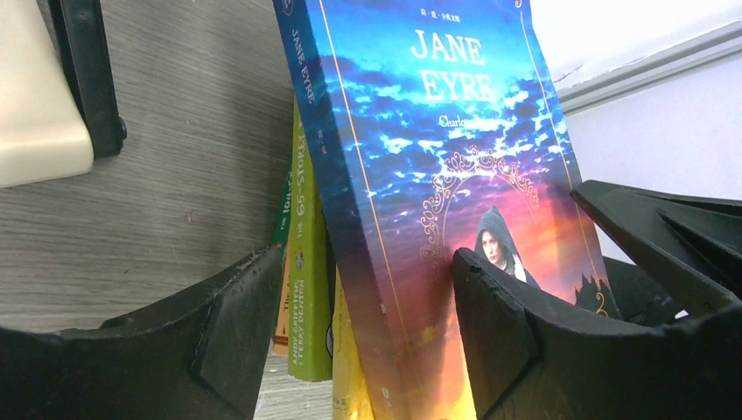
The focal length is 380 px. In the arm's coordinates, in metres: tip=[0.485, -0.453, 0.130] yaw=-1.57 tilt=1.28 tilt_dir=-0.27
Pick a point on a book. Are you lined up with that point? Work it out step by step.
Book: pixel (441, 152)
Spot straight below the gripper: (364, 257)
Error right in the picture ≈ 0.020 m
Error up in the picture ≈ 0.043 m
Picture right, in the arm's axes = (cos(yaw), sin(yaw)) = (cos(-1.57), sin(-1.57)) = (0.001, -1.000)
Picture up, in the arm's axes = (-sin(yaw), cos(yaw)) = (1.000, 0.001)
Move = error right * picture right + error up * picture up = 0.020 * (0.001, -1.000) + 0.043 * (1.000, 0.001) = (0.043, -0.020) m
Goal = tip + move = (0.485, -0.453) + (0.043, -0.020) = (0.528, -0.473) m
Distance to move = sqrt(0.043^2 + (-0.020)^2) = 0.047 m
Lined up (within 0.02 m)? 0.047 >= 0.02, so no
